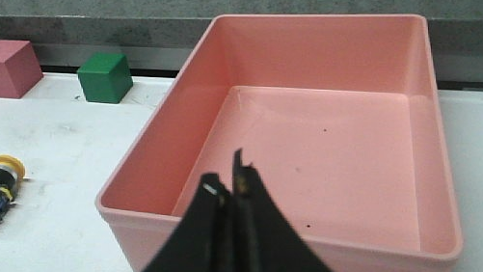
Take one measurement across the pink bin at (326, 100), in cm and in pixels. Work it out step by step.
Real size ≈ 24.0 cm
Edge pixels: (149, 121), (450, 174)
Apparent size = sqrt((450 - 149)^2 + (174 - 121)^2) = 306 px
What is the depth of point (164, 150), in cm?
43.8
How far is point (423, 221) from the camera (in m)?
0.390
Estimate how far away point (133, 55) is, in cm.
66.8
